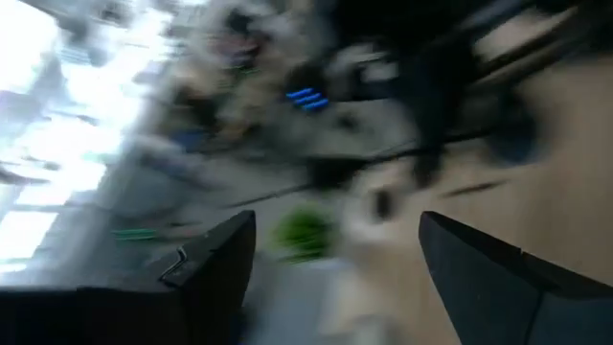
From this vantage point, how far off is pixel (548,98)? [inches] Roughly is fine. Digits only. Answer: 22
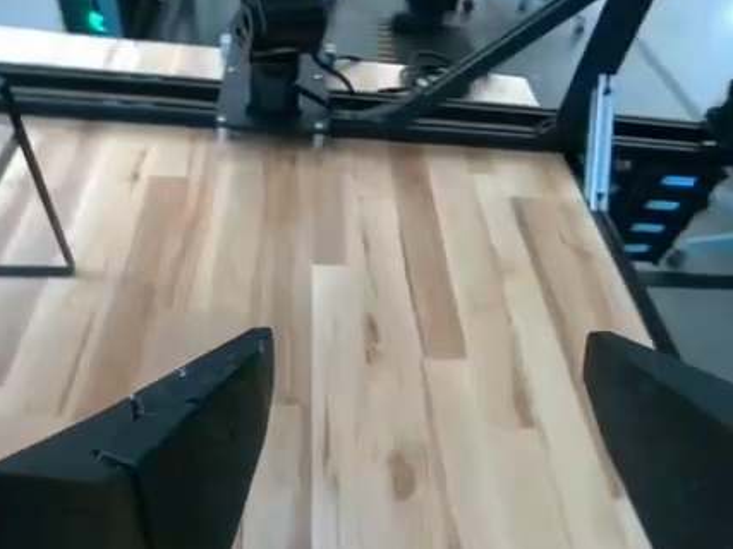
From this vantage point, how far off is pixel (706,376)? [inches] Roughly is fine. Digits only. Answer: 3
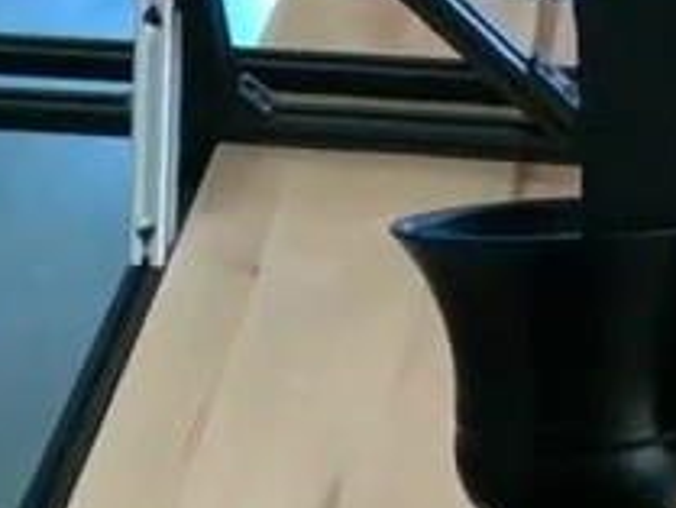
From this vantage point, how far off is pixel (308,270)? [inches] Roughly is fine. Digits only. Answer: 24
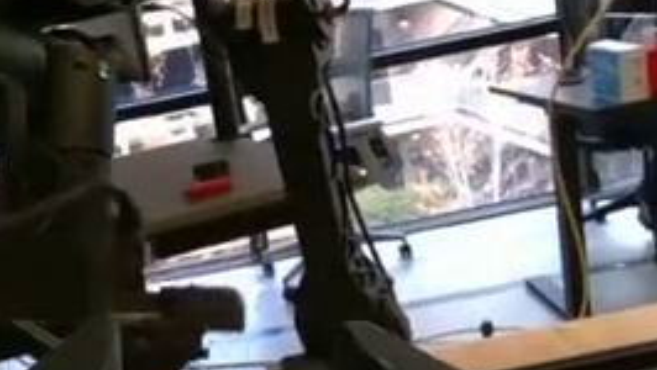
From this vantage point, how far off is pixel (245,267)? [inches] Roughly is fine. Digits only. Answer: 148
